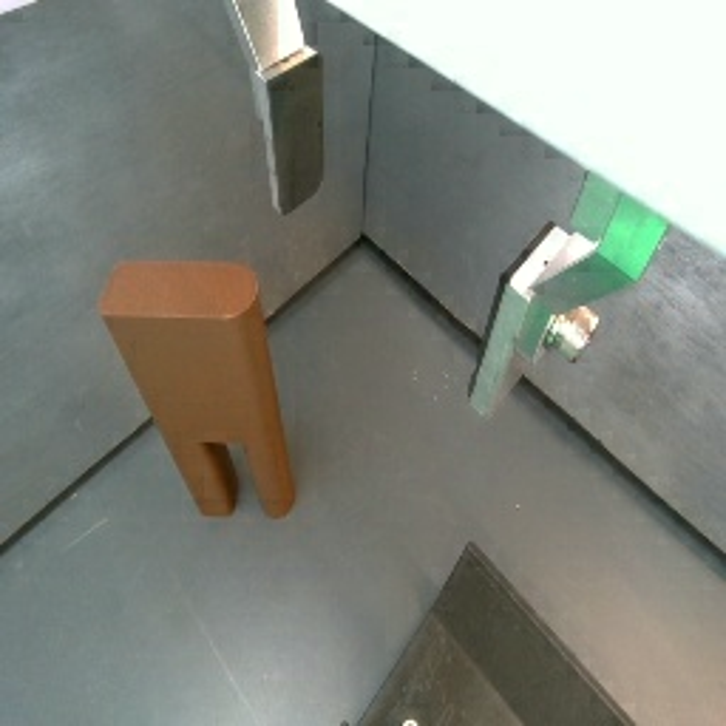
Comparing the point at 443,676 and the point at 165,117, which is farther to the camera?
the point at 165,117

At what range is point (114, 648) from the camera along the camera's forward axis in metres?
0.258

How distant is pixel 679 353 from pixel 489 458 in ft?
0.434

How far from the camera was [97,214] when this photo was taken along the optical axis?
0.299m

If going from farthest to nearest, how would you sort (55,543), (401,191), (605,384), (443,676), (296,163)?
(401,191) > (605,384) > (55,543) > (443,676) > (296,163)

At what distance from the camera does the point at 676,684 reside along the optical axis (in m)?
0.251

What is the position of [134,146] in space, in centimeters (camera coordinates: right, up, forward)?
(-15.4, 11.6, 30.9)

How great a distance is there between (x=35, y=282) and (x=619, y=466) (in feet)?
1.334

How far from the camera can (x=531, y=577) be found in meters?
0.278

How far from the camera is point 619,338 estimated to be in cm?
30.6

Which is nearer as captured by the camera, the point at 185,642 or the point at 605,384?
the point at 185,642

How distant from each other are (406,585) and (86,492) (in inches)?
8.74

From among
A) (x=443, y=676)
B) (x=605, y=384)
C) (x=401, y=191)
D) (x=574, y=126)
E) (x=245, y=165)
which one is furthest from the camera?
(x=401, y=191)

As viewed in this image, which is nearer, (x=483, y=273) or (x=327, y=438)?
(x=327, y=438)

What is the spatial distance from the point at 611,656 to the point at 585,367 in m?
0.142

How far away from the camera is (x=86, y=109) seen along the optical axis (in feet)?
0.961

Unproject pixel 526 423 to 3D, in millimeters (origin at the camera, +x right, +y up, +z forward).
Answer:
(128, -32, 331)

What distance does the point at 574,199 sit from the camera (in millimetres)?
320

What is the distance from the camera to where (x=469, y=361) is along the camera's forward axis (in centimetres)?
35.8

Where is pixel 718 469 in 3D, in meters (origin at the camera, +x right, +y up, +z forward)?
(0.230, -0.049, 0.277)

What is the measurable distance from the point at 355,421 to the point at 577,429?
16.5 centimetres

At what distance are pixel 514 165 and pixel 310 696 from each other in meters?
0.311

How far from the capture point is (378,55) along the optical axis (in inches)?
16.09
